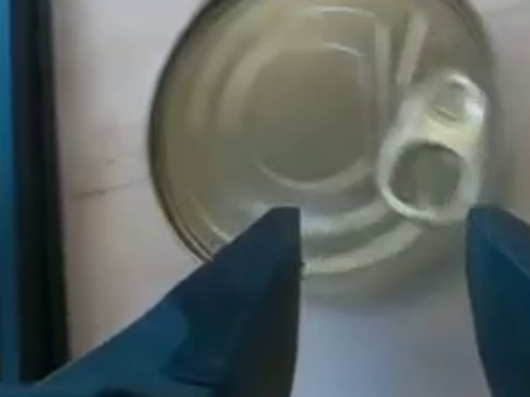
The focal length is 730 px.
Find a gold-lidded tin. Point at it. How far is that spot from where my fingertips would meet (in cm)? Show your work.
Where the fingertips would meet: pixel (393, 244), depth: about 11.0 cm
Gold-lidded tin: pixel (337, 34), depth: about 16.9 cm
Ahead = object depth - fingertip depth = 16.9 - 11.0 = 5.9 cm
Right of the fingertips: about -0.7 cm
Down from the fingertips: about -3.8 cm
Straight-line distance = sqrt(ahead^2 + right^2 + down^2) = sqrt(5.9^2 + (-0.7)^2 + (-3.8)^2) = 7.1 cm
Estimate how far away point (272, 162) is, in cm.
16.4
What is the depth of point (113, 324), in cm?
20.2
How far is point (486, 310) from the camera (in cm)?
9.6
